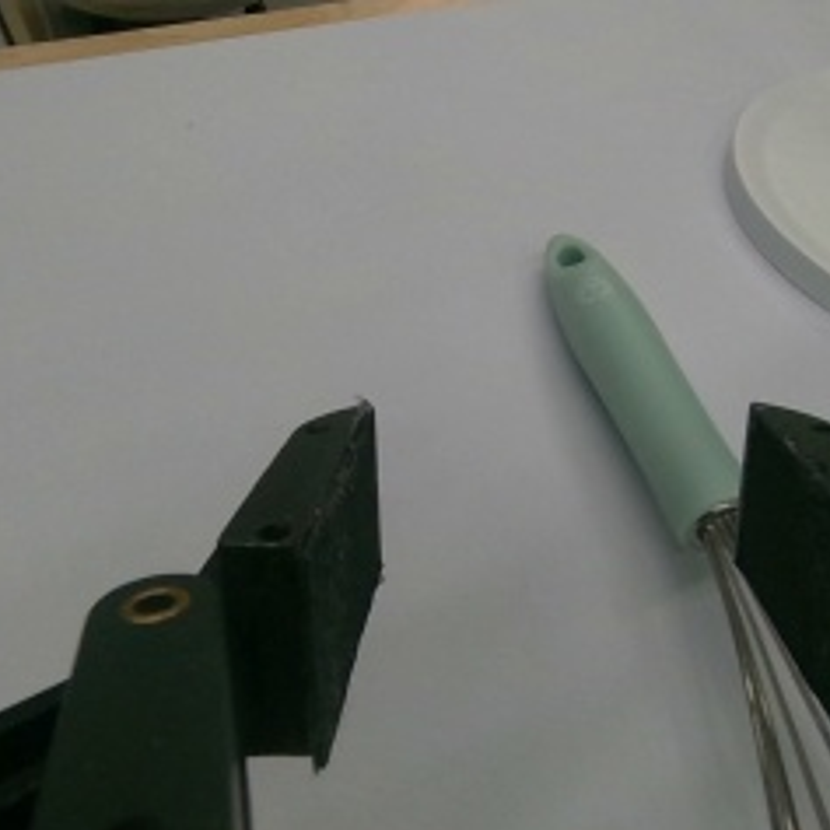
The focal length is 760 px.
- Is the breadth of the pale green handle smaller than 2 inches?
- yes
